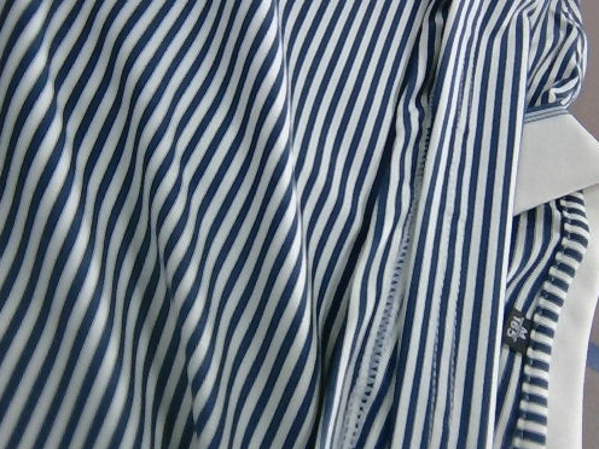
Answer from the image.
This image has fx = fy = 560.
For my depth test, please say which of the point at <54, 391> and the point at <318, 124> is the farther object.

The point at <318, 124>.

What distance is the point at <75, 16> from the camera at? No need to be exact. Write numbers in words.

Seventeen centimetres.

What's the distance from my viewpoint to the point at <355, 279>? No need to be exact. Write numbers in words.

Eighteen centimetres.

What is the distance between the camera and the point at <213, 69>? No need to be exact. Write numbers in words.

Nineteen centimetres.

